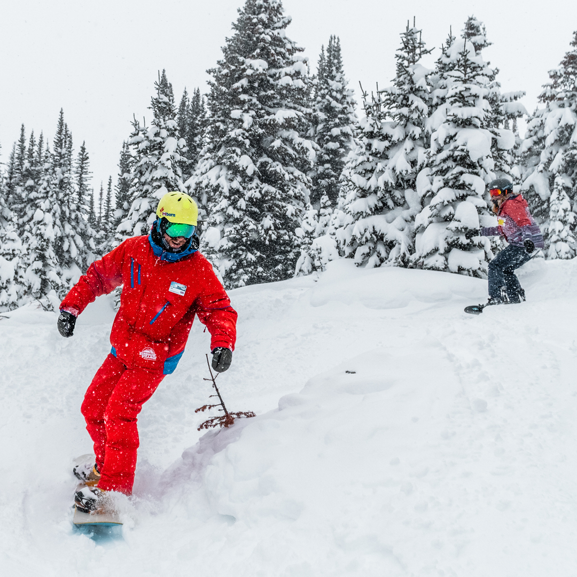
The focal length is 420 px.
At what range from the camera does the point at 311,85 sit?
19047 mm

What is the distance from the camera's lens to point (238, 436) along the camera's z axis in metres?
3.63

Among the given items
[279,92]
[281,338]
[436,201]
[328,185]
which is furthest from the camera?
[328,185]

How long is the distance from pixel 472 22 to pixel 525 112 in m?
4.35

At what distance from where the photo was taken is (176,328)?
3.62m

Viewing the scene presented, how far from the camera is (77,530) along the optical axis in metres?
2.88

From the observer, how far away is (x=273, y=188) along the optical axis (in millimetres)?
16078

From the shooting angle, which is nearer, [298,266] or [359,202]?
[359,202]

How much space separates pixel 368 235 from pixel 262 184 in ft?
22.5

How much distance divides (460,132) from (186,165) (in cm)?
1810

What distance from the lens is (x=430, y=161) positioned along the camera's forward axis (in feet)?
33.1

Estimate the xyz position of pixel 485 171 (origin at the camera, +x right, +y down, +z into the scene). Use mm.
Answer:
(4638, -2750, 9828)

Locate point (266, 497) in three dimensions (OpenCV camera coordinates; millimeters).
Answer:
(-141, 1357, 2713)

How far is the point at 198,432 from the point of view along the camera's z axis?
4555mm

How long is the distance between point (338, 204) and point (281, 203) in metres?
3.60

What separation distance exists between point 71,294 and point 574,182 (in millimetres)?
22533

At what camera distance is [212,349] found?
3.31m

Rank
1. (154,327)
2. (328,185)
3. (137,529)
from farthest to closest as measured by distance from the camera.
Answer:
1. (328,185)
2. (154,327)
3. (137,529)

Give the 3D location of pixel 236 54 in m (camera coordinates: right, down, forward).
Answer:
(-2.15, -9.73, 17.36)

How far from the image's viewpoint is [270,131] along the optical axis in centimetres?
1688

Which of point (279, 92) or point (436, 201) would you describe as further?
point (279, 92)

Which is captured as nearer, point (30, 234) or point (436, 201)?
point (436, 201)

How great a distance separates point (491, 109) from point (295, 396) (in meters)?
9.99
